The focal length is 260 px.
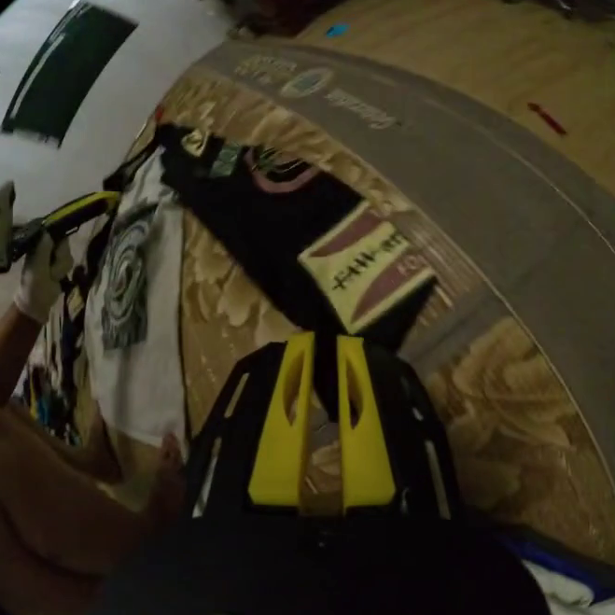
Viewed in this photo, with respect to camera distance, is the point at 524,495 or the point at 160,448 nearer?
the point at 524,495

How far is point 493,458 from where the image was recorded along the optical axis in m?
0.146

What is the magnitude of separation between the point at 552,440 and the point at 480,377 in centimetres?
8.1

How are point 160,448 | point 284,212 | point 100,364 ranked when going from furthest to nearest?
point 100,364
point 160,448
point 284,212

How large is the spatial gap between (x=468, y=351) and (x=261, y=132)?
365 mm

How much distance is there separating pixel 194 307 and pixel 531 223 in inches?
15.43

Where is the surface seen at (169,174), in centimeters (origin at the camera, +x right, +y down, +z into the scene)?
(-27.1, -26.5, 44.7)

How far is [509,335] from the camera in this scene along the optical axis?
0.516 feet

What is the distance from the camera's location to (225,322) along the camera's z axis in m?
0.313

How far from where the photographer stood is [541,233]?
0.153 metres

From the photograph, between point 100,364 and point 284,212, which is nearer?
point 284,212

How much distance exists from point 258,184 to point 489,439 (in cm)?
35.3

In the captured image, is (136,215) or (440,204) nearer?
(440,204)

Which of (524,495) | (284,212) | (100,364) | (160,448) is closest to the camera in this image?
(524,495)

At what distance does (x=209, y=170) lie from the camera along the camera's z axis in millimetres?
368

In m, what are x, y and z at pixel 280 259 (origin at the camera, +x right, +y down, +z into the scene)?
(-0.028, -0.050, 0.272)

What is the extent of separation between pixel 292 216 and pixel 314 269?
6.7 centimetres

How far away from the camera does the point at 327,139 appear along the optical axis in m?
0.267

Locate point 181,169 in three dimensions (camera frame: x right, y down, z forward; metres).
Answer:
(-0.231, -0.257, 0.421)

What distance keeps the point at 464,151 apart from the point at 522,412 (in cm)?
22.9

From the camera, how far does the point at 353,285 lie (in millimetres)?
227

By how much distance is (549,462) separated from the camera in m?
0.121

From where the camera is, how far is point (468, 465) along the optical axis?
0.509 feet
